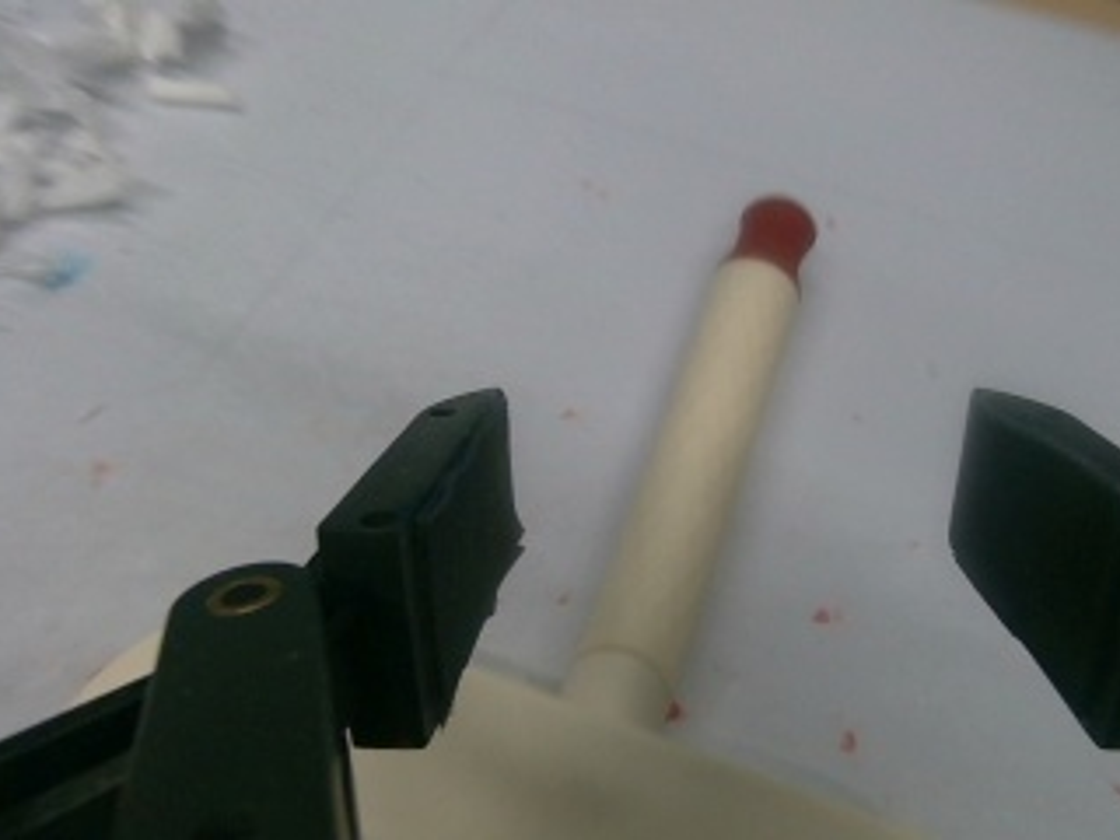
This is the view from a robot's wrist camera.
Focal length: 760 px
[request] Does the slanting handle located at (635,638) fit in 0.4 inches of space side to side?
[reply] no
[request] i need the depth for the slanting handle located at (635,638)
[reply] 153 millimetres
